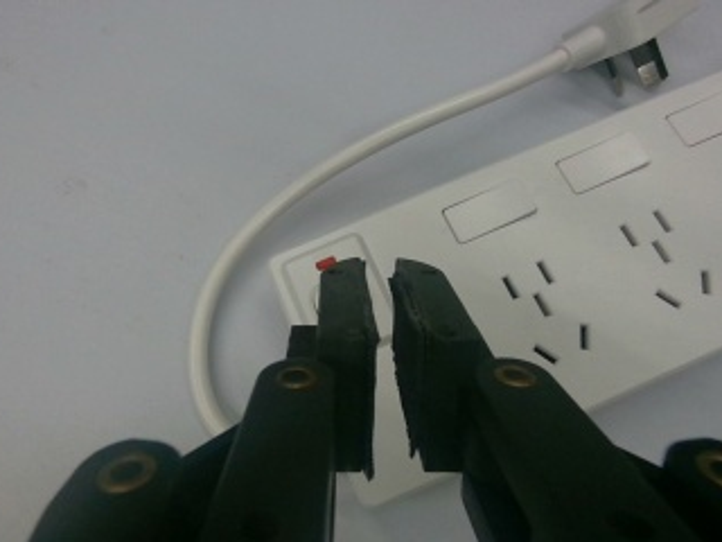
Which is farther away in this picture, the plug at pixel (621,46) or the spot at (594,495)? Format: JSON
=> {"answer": "plug at pixel (621,46)"}
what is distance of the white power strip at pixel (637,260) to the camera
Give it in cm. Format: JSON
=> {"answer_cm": 16.3}
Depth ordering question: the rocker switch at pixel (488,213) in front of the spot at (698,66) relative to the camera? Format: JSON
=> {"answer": true}
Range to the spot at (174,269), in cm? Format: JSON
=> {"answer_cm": 19.0}
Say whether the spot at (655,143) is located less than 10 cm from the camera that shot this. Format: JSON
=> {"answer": false}
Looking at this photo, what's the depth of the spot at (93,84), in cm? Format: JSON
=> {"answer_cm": 21.7}
